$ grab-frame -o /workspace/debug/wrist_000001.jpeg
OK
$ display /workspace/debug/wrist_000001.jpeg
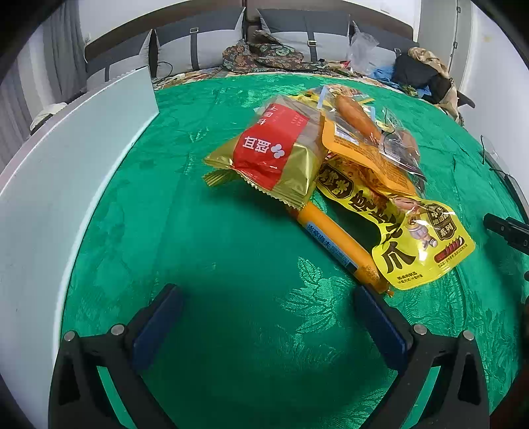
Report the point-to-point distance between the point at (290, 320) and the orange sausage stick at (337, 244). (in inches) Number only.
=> 2.1
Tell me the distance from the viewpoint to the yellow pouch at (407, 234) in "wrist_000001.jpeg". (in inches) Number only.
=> 4.2
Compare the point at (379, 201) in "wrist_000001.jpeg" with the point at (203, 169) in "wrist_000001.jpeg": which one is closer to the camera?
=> point at (379, 201) in "wrist_000001.jpeg"
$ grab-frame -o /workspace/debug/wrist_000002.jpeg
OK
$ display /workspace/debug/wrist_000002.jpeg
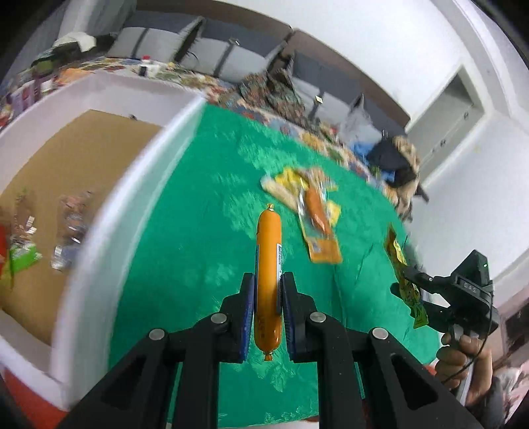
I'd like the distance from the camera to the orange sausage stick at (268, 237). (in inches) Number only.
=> 4.9
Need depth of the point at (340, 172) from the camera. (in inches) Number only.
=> 27.2
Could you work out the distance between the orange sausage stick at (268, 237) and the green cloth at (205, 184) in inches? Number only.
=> 9.8
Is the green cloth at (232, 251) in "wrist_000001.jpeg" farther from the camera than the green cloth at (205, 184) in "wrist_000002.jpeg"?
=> no
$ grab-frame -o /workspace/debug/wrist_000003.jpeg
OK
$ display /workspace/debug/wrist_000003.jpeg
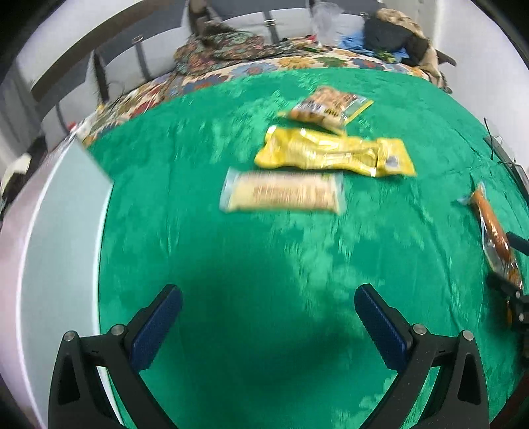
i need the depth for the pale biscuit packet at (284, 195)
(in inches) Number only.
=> 6.7
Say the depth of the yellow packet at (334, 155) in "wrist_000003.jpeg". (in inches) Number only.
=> 7.3
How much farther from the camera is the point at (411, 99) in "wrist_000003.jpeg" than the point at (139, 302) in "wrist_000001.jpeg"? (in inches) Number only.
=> 6.7
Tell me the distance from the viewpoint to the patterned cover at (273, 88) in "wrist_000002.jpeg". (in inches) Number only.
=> 42.0
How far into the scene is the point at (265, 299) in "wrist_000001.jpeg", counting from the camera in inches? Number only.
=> 4.4
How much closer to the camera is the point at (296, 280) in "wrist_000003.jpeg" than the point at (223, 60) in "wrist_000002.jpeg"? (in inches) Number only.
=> 30.1
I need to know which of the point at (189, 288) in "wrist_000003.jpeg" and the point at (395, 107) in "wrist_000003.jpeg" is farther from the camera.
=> point at (395, 107) in "wrist_000003.jpeg"
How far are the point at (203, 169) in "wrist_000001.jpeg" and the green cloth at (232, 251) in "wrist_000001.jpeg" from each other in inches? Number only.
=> 3.8
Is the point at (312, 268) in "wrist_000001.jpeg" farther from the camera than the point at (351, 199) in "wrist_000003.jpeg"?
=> no
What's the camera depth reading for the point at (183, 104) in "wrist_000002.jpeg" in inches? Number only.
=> 13.4
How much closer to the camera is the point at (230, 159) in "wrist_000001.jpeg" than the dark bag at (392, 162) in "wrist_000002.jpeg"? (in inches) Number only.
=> 44.6
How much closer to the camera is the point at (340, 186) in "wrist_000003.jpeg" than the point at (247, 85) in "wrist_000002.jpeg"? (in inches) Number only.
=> 30.6
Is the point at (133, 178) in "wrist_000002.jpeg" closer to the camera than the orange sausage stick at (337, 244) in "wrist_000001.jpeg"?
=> no
